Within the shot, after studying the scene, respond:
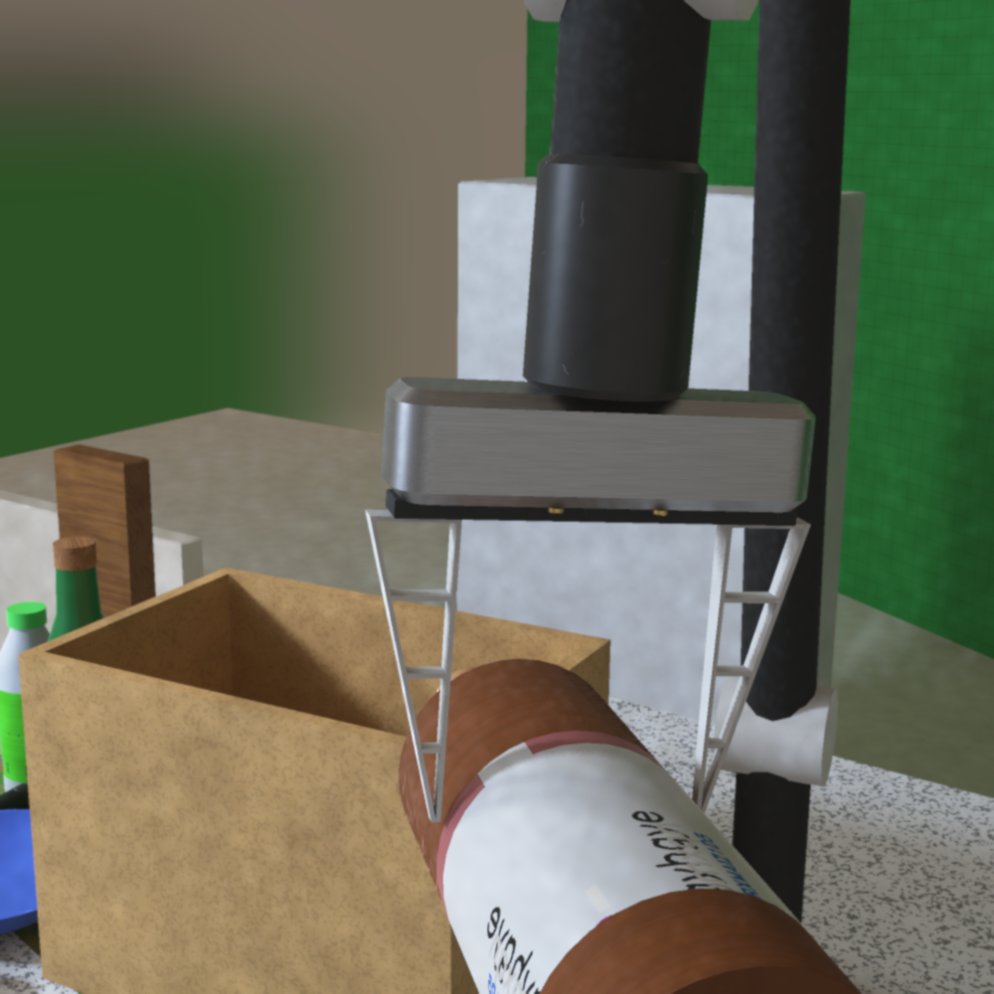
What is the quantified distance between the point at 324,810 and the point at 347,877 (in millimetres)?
39

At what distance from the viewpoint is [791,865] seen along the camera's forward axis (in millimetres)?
913

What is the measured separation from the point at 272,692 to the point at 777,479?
662 millimetres

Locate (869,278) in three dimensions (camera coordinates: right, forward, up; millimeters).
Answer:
(1090, 4444, 639)

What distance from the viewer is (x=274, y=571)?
488.8 centimetres

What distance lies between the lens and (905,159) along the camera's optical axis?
4261mm

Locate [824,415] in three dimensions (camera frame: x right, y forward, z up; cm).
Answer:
(17.8, 82.6, 4.4)

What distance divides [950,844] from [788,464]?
77.5 cm

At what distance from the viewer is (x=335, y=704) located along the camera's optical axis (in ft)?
3.44

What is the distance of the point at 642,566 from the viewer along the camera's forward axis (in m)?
2.58

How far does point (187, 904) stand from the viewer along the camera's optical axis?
0.89 m

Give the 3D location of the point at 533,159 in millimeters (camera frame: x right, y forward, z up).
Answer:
(145, 6082, 1352)

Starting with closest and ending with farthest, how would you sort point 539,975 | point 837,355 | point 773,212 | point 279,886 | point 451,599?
1. point 539,975
2. point 451,599
3. point 773,212
4. point 279,886
5. point 837,355

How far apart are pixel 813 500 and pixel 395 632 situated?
0.42 metres

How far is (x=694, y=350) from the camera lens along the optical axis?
2.44 m

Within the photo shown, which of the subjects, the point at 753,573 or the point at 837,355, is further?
the point at 837,355

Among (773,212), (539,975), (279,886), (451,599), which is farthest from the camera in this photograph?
(279,886)

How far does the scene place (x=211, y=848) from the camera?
87.2 cm

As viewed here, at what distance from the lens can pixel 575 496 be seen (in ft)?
1.52

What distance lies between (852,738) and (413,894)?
3.01 metres

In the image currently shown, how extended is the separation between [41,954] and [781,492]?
2.239ft

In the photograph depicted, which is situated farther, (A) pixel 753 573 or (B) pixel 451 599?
(A) pixel 753 573
